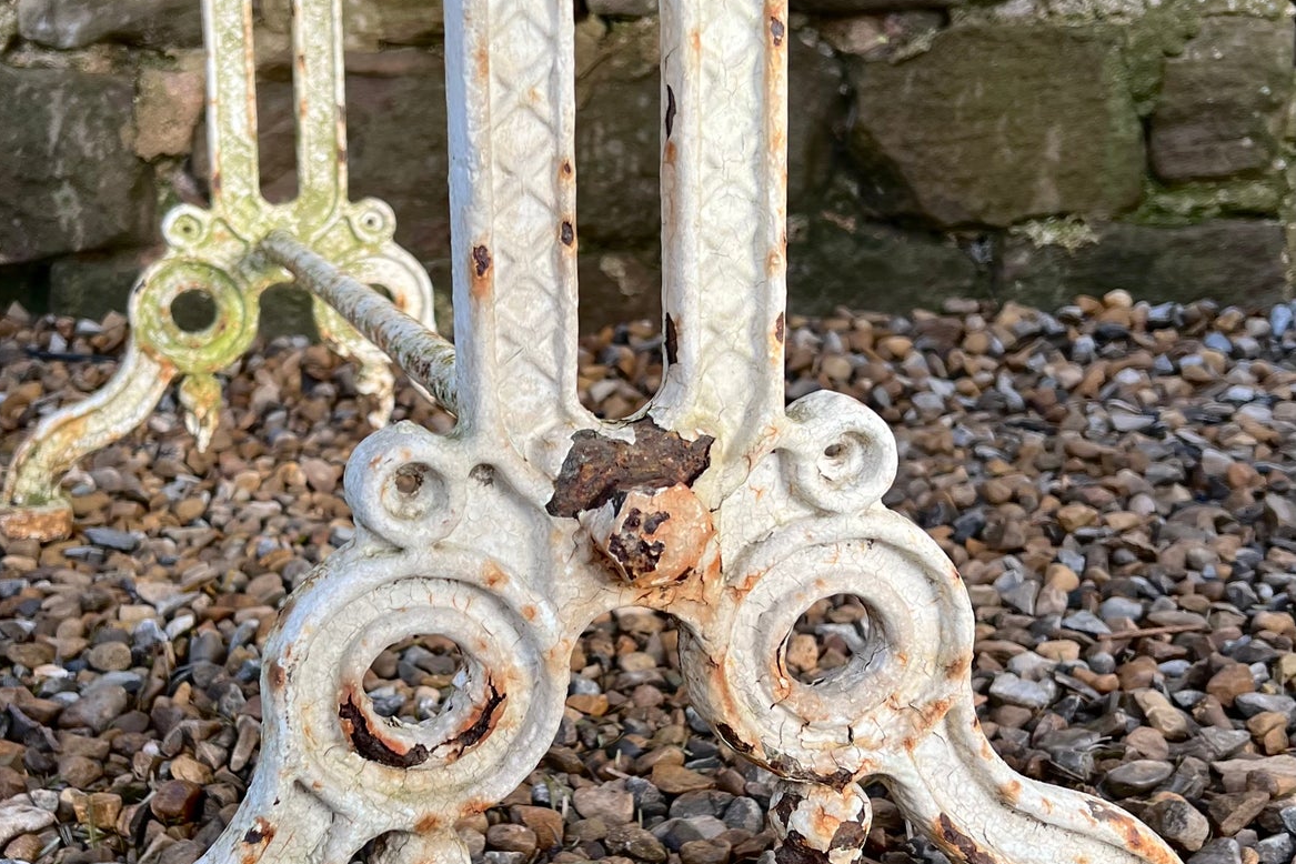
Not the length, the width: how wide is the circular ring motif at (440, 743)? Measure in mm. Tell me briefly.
Side to side, the width of the circular ring motif at (440, 743) is about 81 mm.
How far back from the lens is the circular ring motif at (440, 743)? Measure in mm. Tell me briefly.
From the viewpoint of this photo, the circular ring motif at (440, 743) is 696 mm away.
